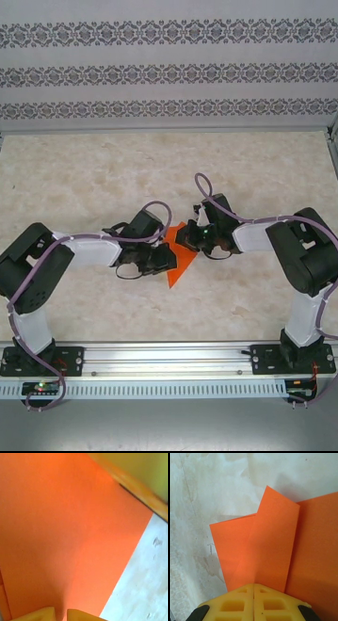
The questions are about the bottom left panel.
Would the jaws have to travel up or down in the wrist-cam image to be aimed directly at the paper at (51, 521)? up
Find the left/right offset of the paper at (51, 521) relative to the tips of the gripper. 0.3cm left
